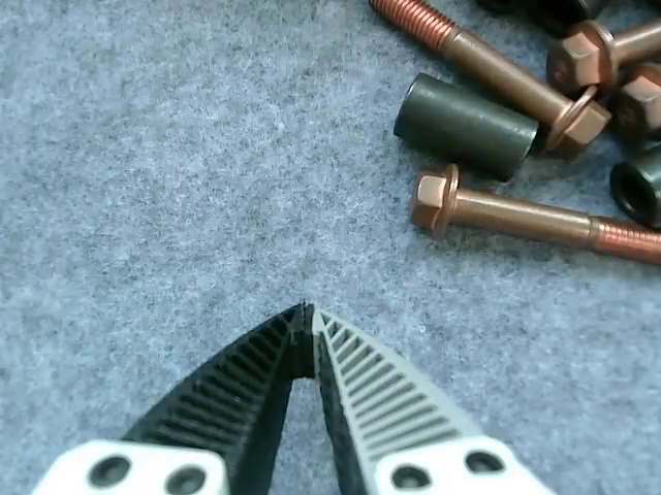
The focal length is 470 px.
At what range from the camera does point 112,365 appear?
17.5 cm

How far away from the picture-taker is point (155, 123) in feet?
0.588

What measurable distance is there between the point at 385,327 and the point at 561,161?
8.5 centimetres

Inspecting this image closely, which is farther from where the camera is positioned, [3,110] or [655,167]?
[3,110]

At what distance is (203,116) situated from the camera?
17.8 cm

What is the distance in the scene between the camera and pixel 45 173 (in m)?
0.182

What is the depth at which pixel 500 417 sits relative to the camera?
15.8 cm

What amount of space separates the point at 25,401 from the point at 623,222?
0.224m

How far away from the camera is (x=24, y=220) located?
0.598ft

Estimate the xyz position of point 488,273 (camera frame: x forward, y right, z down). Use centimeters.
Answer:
(16.3, 5.5, 1.0)

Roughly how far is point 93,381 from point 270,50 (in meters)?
0.141

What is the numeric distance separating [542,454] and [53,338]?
18.0 centimetres

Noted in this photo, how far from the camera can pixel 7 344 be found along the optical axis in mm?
180

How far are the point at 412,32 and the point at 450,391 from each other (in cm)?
12.9

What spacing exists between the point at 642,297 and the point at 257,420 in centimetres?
13.7

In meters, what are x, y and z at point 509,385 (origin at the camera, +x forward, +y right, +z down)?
(0.159, 0.061, 0.047)

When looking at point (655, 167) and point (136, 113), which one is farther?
point (136, 113)

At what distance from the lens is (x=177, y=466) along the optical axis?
0.068 metres

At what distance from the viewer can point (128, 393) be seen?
6.81 inches

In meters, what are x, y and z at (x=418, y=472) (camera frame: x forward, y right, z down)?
(0.072, 0.014, 0.035)
